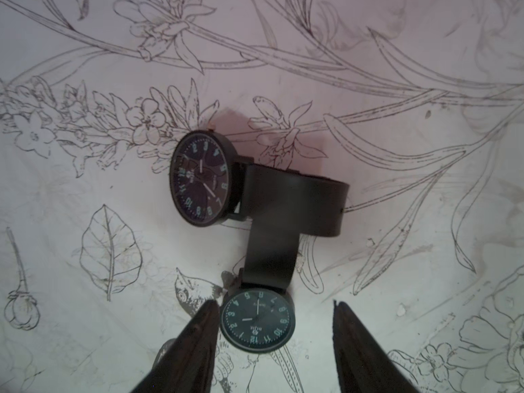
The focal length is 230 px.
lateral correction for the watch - Left.
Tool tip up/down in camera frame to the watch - Up.
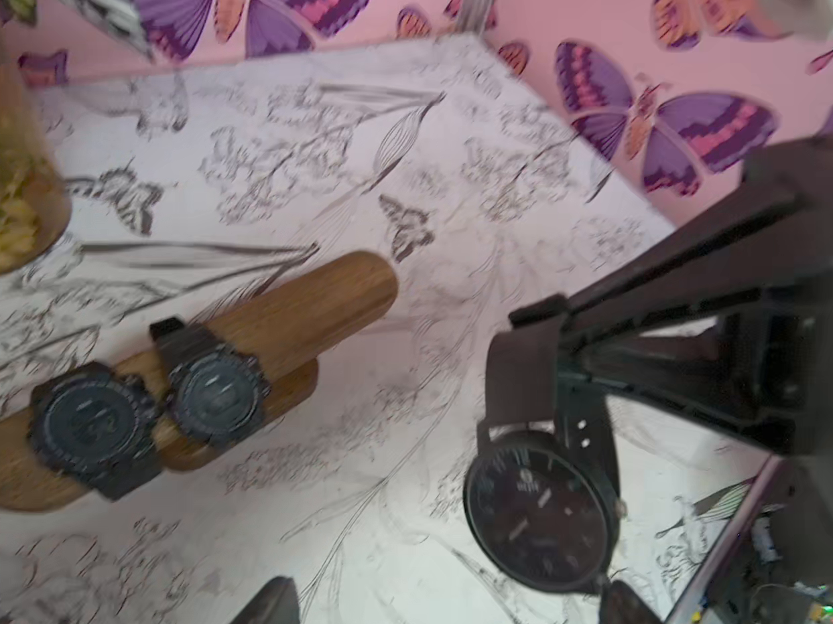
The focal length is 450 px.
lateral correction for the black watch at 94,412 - Left.
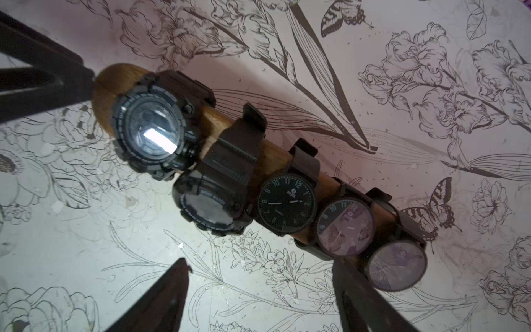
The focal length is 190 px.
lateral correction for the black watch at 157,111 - Left.
